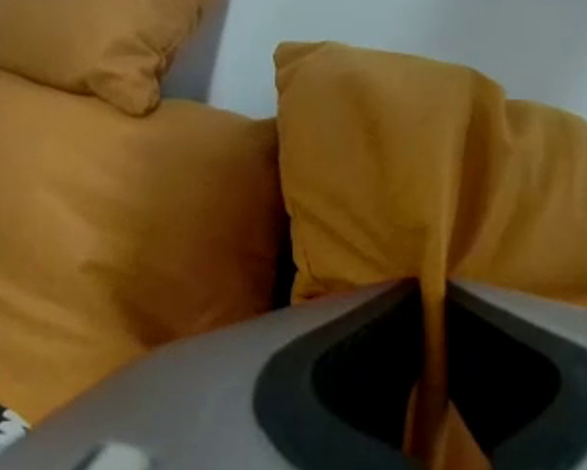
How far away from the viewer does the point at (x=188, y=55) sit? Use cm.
Maybe 26.7 centimetres.
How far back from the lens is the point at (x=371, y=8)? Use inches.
Somewhere near 8.0 inches.
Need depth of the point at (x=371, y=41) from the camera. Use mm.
About 224 millimetres.
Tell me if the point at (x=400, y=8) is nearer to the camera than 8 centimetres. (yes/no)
no
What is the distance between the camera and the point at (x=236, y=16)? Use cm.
Somewhere near 23.4 centimetres.
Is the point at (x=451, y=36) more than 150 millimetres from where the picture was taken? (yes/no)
yes
